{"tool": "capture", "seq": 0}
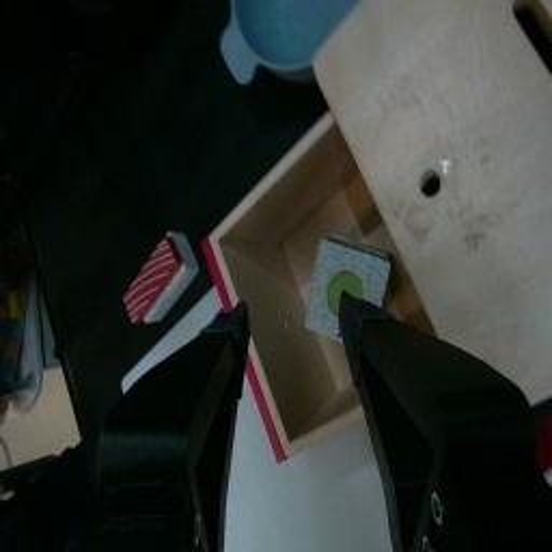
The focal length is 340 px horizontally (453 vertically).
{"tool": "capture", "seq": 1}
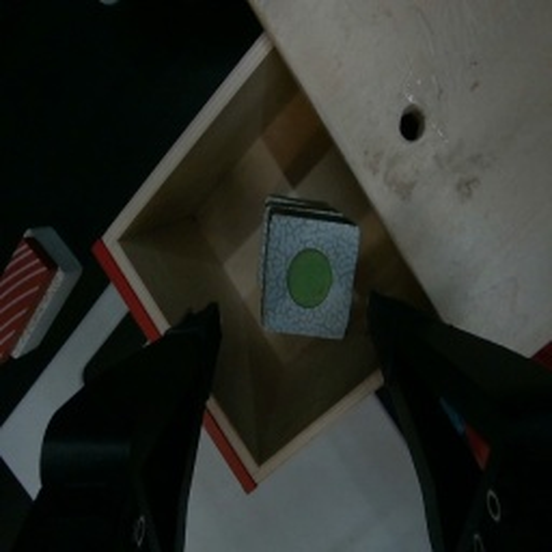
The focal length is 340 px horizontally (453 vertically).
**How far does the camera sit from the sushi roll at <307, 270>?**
141 millimetres from the camera.

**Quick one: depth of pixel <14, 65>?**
The depth is 257 millimetres.

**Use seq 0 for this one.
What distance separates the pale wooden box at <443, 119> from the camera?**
The depth is 151 millimetres.

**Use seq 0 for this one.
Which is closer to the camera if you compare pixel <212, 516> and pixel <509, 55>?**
pixel <212, 516>

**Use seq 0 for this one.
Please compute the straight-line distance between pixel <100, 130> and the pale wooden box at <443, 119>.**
Roughly 425 millimetres.

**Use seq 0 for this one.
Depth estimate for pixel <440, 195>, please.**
The depth is 151 millimetres.

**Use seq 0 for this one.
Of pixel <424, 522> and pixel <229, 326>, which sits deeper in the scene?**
That would be pixel <229, 326>.

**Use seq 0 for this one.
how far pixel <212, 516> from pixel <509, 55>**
It comes to 174 millimetres.

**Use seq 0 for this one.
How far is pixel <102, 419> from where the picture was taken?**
Pixel <102, 419> sits about 421 millimetres away.

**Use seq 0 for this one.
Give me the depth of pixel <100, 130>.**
Estimated at 433 millimetres.

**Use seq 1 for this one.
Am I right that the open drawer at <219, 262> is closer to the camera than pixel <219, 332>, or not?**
no

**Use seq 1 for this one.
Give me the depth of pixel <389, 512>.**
Somewhere near 263 millimetres.

